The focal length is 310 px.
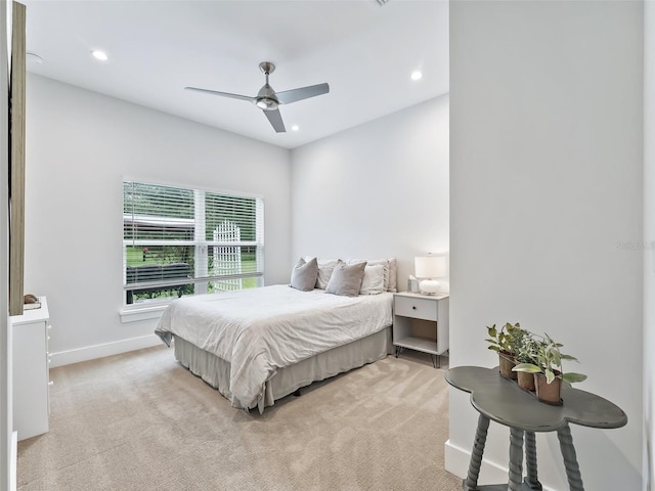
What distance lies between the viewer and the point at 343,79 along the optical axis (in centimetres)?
317

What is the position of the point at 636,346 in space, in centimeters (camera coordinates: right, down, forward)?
(120, 39, 120)

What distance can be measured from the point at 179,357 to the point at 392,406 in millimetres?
2229

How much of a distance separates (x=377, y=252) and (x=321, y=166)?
1710 mm

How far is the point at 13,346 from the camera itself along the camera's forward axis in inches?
76.2

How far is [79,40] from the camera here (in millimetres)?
2564

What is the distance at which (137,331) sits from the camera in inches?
147

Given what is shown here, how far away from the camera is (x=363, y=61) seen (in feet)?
9.41

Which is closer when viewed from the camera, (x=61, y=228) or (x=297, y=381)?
(x=297, y=381)

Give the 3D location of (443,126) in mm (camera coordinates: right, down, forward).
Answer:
(1339, -1374, 3557)

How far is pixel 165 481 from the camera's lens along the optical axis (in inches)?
64.1

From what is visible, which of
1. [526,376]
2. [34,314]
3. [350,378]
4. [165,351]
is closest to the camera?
[526,376]

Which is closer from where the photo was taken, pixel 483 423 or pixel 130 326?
pixel 483 423

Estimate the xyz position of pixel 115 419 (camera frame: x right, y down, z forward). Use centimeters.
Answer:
(-151, 124, 220)

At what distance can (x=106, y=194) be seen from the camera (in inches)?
138

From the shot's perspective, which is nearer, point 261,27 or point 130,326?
point 261,27

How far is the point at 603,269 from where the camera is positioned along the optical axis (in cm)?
127

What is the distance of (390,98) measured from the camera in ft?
11.9

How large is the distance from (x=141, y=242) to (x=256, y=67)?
2458mm

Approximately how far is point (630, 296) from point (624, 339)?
17 centimetres

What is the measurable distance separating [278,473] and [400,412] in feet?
3.28

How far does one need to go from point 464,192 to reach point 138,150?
12.3 feet

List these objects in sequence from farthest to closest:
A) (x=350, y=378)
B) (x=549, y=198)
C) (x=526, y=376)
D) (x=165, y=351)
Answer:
(x=165, y=351)
(x=350, y=378)
(x=549, y=198)
(x=526, y=376)
